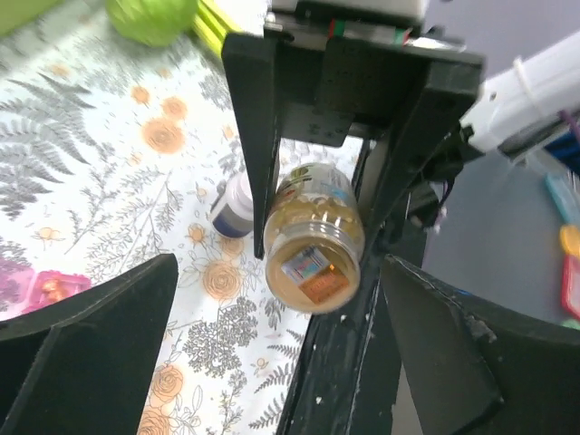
Prompt: Would pixel 344,229 be more than 300 millimeters from the camera in this shot?
Response: No.

Prompt: Pixel 531,159: how much farther than pixel 515,246?
Response: 131 millimeters.

Prompt: Find the distance between pixel 351,408 and the camera.
Response: 377 millimeters.

Prompt: What distance is pixel 21,308 from the camera at?
Response: 285 millimeters.

